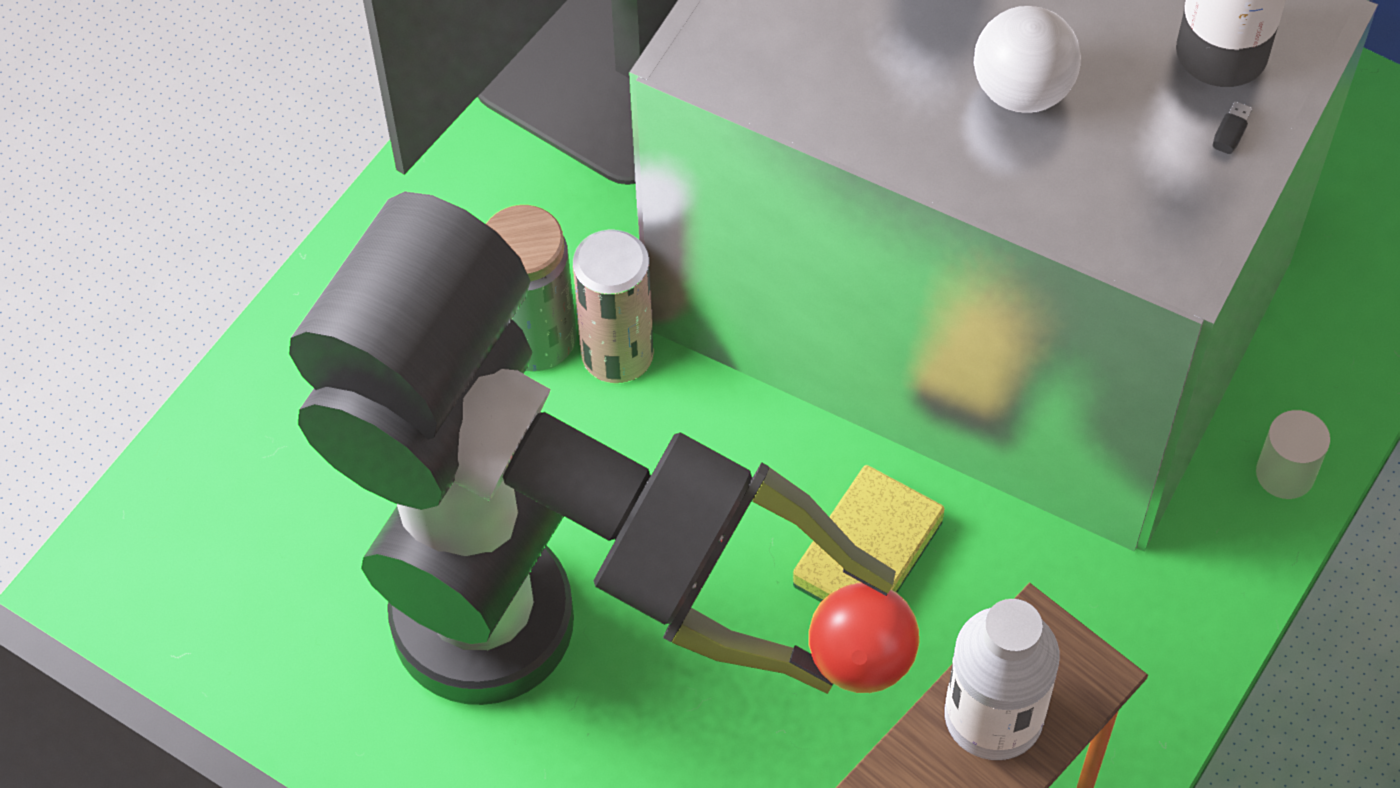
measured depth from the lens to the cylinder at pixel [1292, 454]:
186 cm.
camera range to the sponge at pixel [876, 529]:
187 cm.
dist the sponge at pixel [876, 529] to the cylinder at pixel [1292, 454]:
30 cm.
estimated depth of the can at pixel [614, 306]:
186 cm.
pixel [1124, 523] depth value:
186 cm.
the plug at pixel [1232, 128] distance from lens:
167 cm.
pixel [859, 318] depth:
181 cm.
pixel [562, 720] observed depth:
183 cm.
